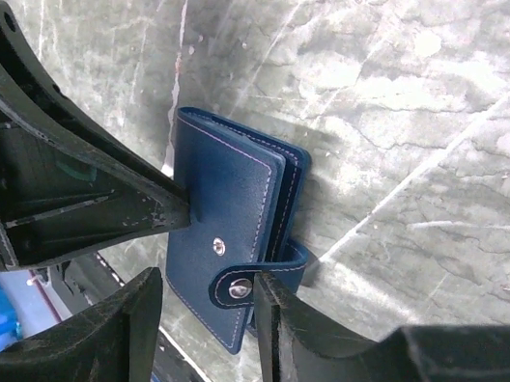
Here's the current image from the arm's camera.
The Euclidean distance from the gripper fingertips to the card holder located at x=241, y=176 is 0.04 m.
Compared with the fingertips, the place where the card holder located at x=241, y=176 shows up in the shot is higher.
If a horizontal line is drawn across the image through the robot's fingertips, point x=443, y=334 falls below it.
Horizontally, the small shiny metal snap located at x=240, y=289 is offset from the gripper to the right.
